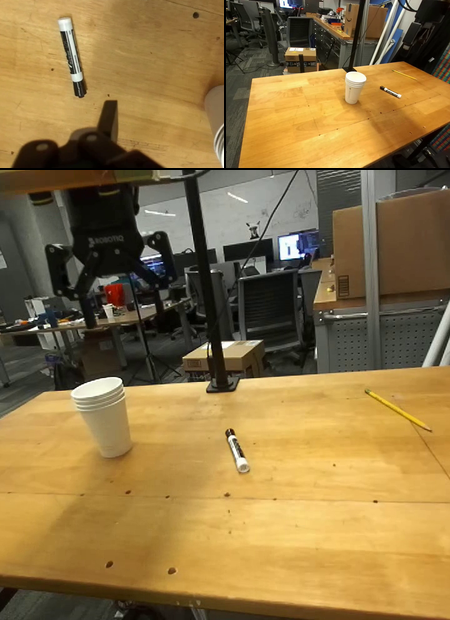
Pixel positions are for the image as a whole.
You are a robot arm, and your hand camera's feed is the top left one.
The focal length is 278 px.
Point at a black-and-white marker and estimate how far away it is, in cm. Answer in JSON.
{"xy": [72, 58], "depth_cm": 39.1}
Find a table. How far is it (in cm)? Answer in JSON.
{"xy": [10, 48], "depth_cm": 40.0}
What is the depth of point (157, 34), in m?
0.402
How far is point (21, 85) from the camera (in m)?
0.422
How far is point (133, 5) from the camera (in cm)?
38.5
